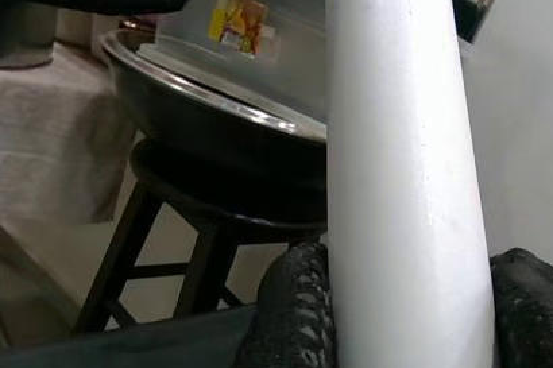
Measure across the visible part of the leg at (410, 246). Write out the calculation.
True size ≈ 2.4 cm
Edge pixels: (328, 249), (485, 244)
Size in the image = sqrt((485 - 328)^2 + (249 - 244)^2) = 157 px
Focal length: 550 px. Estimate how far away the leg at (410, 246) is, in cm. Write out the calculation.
Depth = focal length * true size / size in the image = 550 * 2.4 / 157 = 8.4 cm
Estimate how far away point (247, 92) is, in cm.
54.3
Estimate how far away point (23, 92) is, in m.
0.633
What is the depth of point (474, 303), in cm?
7.7
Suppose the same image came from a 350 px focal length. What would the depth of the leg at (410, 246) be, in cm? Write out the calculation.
Depth = focal length * true size / size in the image = 350 * 2.4 / 157 = 5.4 cm
